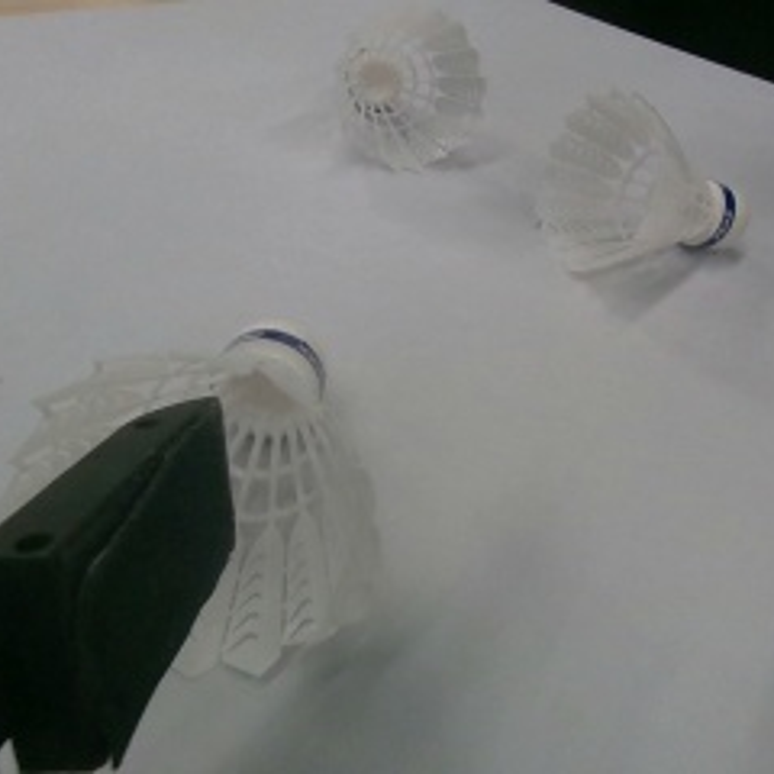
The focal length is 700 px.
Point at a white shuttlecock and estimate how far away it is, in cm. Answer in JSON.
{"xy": [627, 204], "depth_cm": 27.6}
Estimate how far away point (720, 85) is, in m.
0.450
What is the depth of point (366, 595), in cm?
14.9
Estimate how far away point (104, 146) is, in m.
0.271
